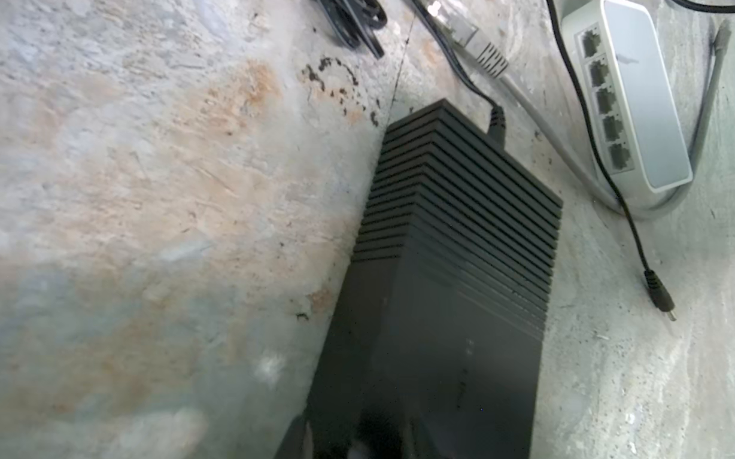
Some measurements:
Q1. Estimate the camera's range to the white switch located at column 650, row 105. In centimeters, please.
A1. Roughly 22.7cm from the viewpoint.

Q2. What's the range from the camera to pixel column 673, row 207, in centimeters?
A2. Its depth is about 27.8cm.

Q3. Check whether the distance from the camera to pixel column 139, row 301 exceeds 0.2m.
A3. no

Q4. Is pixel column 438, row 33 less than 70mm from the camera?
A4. no

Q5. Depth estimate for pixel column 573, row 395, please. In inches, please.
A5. Depth: 7.4in.

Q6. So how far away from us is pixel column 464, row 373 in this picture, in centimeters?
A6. The depth is 11.0cm.

